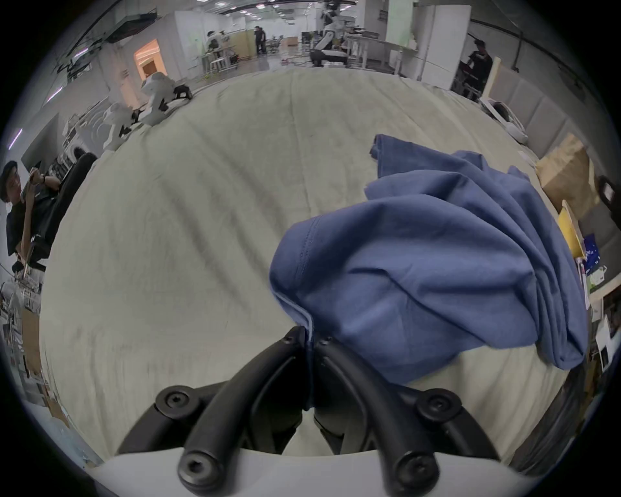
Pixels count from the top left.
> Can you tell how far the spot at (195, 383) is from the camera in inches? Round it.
4 in.
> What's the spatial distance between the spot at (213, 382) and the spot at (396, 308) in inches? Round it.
6 in.
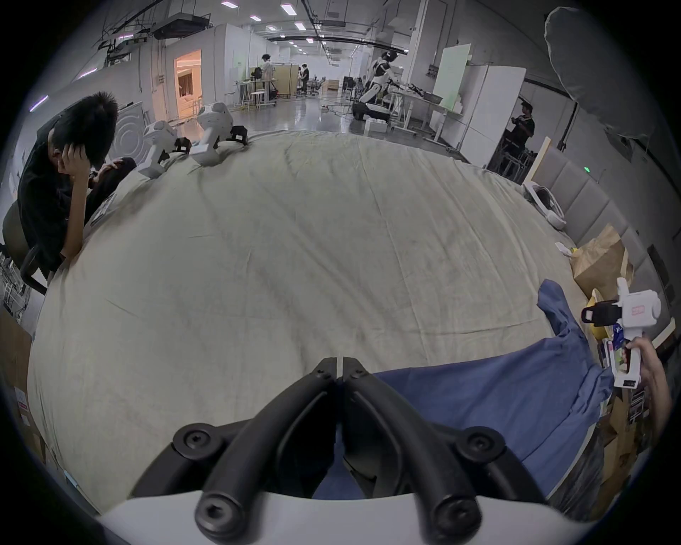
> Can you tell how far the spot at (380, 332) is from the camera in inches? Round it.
9 in.
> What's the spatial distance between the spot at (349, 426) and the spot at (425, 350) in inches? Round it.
6 in.
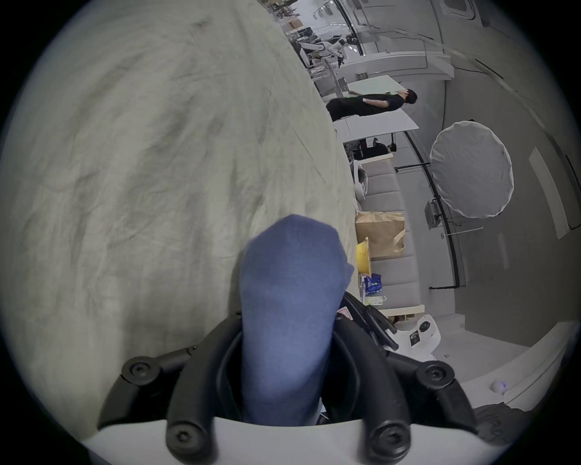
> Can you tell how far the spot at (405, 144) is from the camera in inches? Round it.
252 in.
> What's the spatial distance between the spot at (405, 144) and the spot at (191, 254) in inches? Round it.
374 in.
